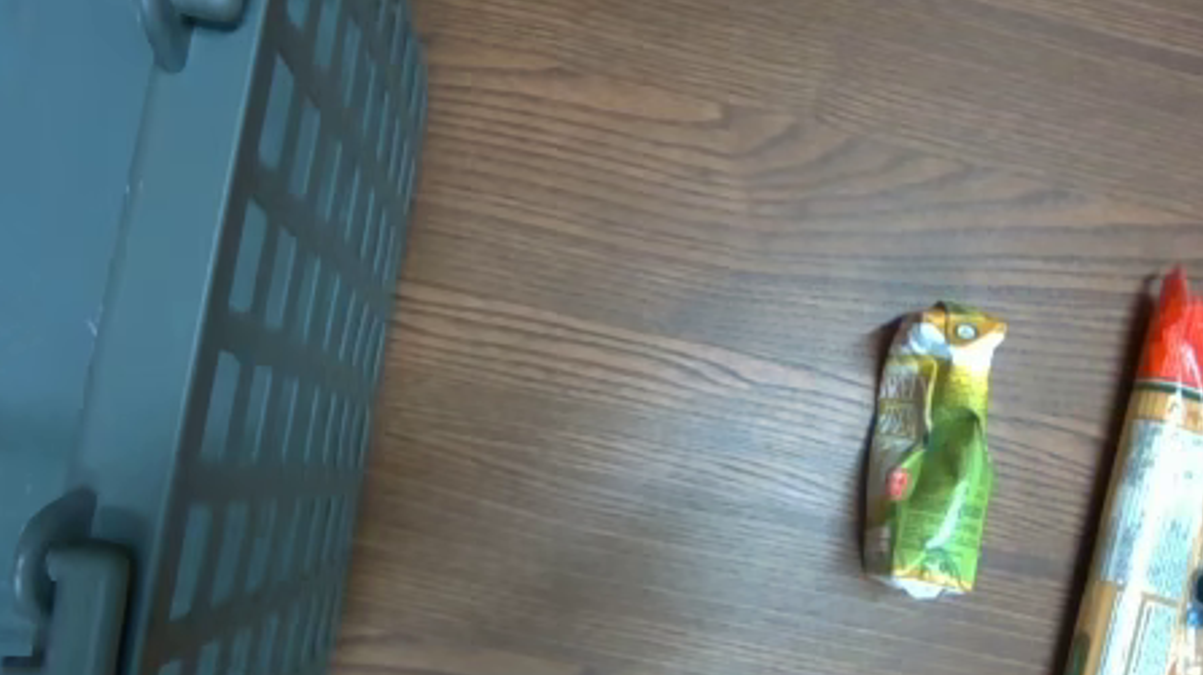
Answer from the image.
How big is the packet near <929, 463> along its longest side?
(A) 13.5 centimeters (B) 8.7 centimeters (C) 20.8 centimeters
A
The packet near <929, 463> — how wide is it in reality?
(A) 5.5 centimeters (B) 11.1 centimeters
A
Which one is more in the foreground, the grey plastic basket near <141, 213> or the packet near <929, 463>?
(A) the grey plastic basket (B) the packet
A
